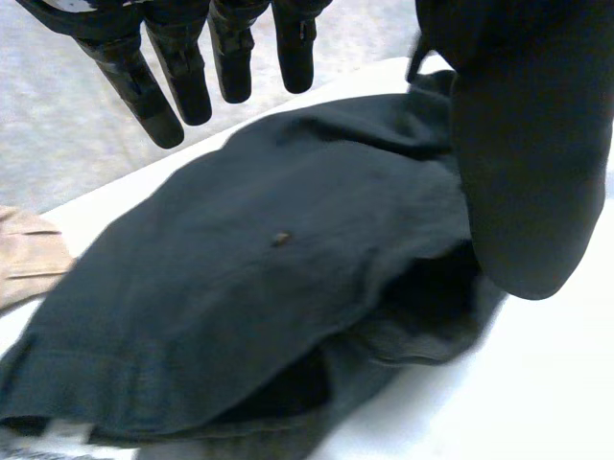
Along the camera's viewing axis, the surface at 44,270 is 38.2 centimeters out.
